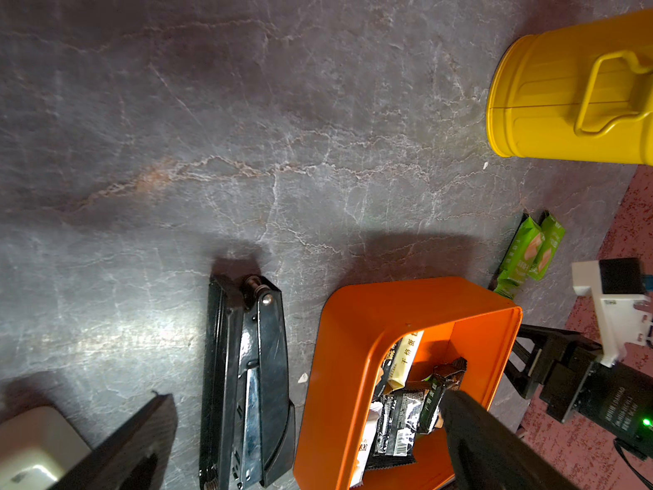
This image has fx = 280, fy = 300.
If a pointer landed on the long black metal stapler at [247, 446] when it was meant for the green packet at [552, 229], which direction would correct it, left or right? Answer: right
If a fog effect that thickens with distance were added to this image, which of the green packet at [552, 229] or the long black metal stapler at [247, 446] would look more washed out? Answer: the green packet
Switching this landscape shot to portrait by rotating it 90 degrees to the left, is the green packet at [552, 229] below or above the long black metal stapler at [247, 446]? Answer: above
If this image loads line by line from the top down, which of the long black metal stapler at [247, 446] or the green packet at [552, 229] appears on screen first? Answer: the green packet
